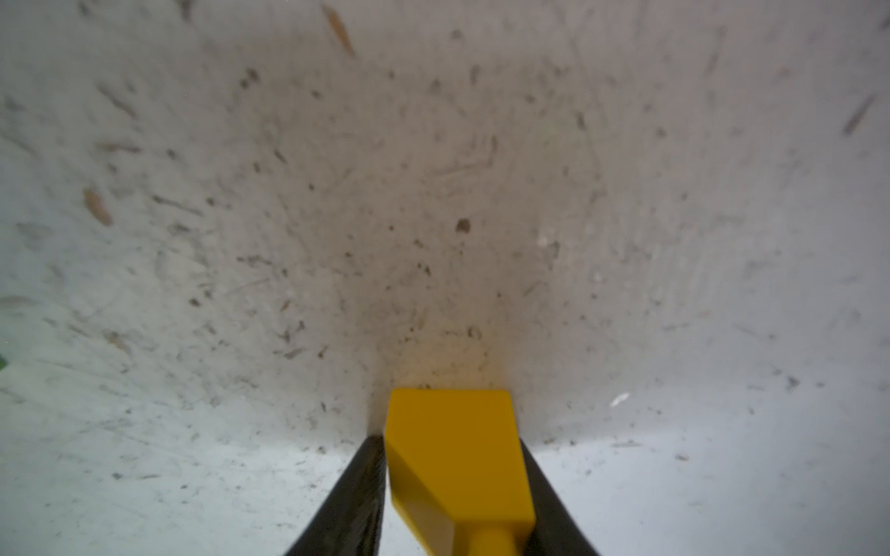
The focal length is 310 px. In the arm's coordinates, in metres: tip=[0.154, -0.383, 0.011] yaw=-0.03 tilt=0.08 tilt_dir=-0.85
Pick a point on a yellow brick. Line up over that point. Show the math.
Yellow brick: pixel (458, 464)
Spot straight below the gripper: (443, 450)
Error right in the picture ≈ 0.003 m
Error up in the picture ≈ 0.024 m, ignoring height (the point only appears below the landing spot because of the viewpoint)
Picture right, in the arm's axes = (cos(yaw), sin(yaw)) = (cos(-0.03), sin(-0.03)) = (1.000, -0.030)
Picture up, in the arm's axes = (-sin(yaw), cos(yaw)) = (0.030, 1.000)
Move = error right × picture right + error up × picture up = 0.003 × (1.000, -0.030) + 0.024 × (0.030, 1.000) = (0.004, 0.024) m
New position = tip + move = (0.154, -0.383) + (0.004, 0.024) = (0.158, -0.359) m
Distance to move = √(0.004² + 0.024²) = 0.024 m
Lined up before the move (within 0.02 m)? 0.024 ≥ 0.02, so no
